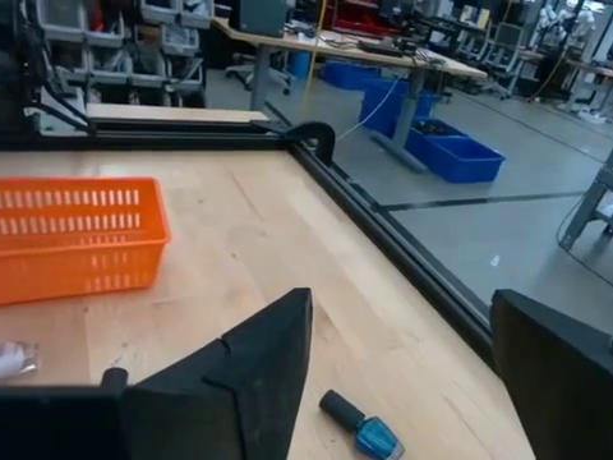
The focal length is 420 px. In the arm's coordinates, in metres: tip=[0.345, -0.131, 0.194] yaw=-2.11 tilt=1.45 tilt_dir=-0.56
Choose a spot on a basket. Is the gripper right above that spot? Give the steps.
Basket: at (54, 237)
Spot straight below the gripper: below the image
Error right in the image ≈ -0.265 m
Error up in the image ≈ 0.245 m
Image right, in the arm's axes = (cos(yaw), sin(yaw)) = (cos(-2.11), sin(-2.11)) = (-0.513, -0.858)
Image up, in the arm's axes = (-sin(yaw), cos(yaw)) = (0.858, -0.513)
Move = error right · image right + error up · image up = -0.265 · (-0.513, -0.858) + 0.245 · (0.858, -0.513) = (0.346, 0.102) m
Goal = tip + move = (0.345, -0.131) + (0.346, 0.102) = (0.691, -0.029) m
Length of the move = √(0.346² + 0.102²) = 0.361 m
Lined up (within 0.02 m)? 0.361 ≥ 0.02, so no
